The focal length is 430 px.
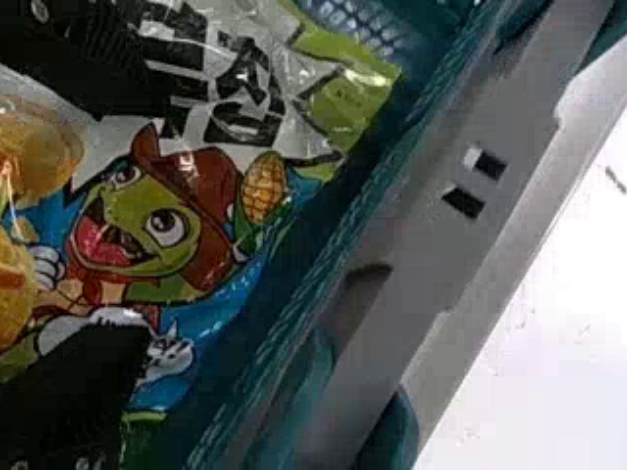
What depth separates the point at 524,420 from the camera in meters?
0.236

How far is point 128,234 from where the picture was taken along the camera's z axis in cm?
17.2

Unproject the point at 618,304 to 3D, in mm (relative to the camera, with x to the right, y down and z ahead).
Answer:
(170, 39, 235)

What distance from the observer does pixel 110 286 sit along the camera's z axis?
174 millimetres

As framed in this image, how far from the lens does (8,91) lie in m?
0.145

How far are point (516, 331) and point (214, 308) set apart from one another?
0.161 metres

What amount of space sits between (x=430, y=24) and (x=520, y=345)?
0.181 m

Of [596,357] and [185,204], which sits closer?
[185,204]

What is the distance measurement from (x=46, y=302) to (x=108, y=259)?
0.028 meters

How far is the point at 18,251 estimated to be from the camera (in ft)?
0.515

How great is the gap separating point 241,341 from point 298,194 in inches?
3.08

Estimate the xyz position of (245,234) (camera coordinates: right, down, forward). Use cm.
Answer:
(-3.0, 0.0, 18.7)

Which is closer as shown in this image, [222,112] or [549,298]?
[222,112]

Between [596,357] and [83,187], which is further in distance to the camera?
[596,357]

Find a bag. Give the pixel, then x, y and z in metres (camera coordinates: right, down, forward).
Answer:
[183,226], at (-0.054, -0.004, 0.177)

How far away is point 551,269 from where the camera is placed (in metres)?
0.228

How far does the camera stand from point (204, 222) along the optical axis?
0.588 ft

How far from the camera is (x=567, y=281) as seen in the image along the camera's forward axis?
23.0 centimetres
